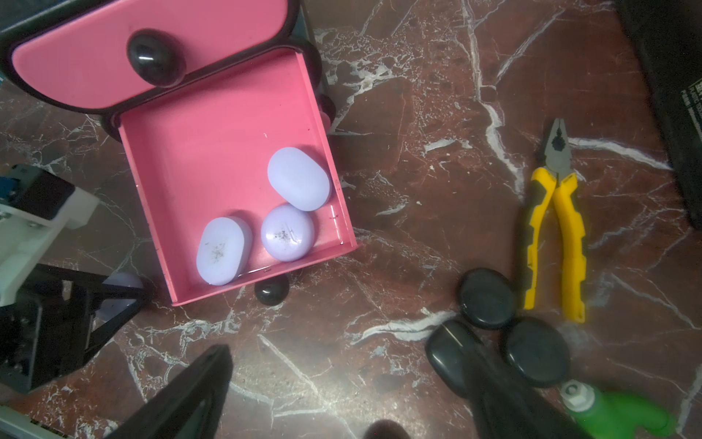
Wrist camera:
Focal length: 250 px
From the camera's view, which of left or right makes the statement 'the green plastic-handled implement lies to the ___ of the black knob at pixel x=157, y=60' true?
Right.
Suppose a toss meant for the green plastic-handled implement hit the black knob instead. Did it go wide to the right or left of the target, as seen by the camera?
Left.
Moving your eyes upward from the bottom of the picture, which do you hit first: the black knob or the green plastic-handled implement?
The green plastic-handled implement.
